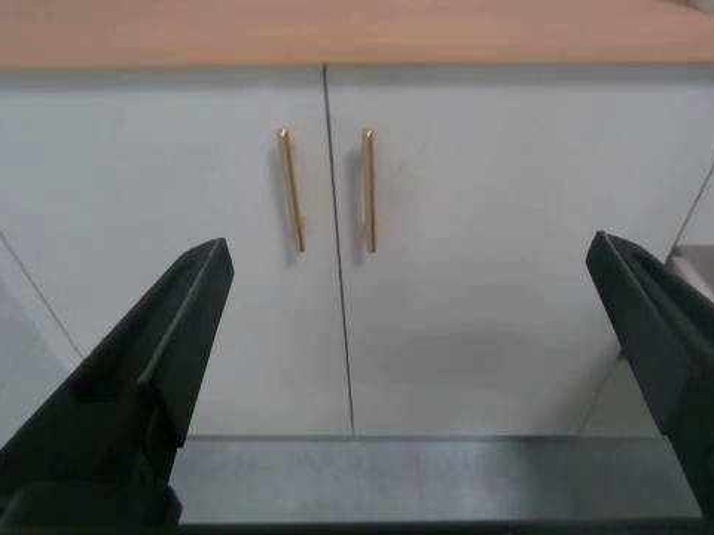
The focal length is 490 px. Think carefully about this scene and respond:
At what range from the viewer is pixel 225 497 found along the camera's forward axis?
3.039 ft

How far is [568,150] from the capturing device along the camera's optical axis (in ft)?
1.54

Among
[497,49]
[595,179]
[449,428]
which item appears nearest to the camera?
[497,49]

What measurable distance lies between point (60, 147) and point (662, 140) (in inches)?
23.24

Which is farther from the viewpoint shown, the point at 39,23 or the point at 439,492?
the point at 439,492

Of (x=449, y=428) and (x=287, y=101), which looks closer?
(x=287, y=101)

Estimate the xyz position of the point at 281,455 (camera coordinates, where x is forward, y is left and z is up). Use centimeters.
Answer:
(99.0, 15.3, -38.7)

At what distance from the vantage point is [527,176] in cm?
49.0

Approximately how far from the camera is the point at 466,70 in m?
0.41

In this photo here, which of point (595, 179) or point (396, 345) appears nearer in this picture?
point (595, 179)

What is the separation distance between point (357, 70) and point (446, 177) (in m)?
0.14

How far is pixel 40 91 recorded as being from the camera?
0.44 meters

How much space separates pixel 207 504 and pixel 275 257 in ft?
1.98

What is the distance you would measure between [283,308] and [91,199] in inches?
9.96

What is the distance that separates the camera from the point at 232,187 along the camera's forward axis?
0.51 metres

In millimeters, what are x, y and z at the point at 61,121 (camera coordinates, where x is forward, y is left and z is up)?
(457, 274, 136)

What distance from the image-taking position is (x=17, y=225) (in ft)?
1.79

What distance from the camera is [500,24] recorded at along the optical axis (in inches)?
17.55

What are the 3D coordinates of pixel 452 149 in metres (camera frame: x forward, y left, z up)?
(0.471, -0.095, 0.116)

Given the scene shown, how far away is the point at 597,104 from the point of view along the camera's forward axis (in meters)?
0.43

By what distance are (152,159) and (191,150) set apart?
0.04 m

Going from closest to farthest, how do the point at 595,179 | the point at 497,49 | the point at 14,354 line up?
1. the point at 497,49
2. the point at 595,179
3. the point at 14,354

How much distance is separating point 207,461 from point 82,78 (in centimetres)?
79.0
